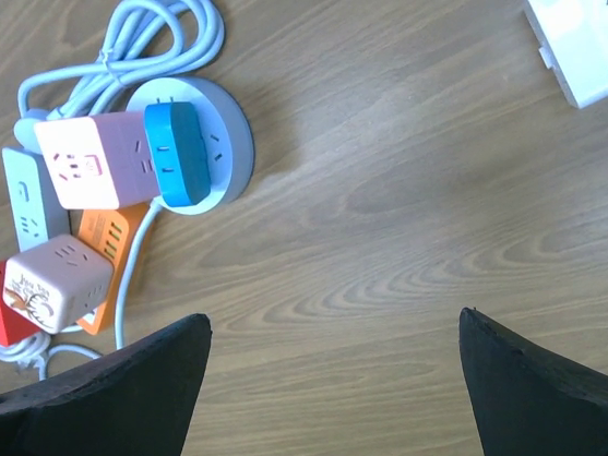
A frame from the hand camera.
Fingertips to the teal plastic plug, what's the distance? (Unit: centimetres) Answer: 17.6
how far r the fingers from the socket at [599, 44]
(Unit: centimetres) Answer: 16.3
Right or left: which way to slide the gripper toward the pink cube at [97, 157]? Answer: left
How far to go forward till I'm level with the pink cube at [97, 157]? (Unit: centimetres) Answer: 14.5
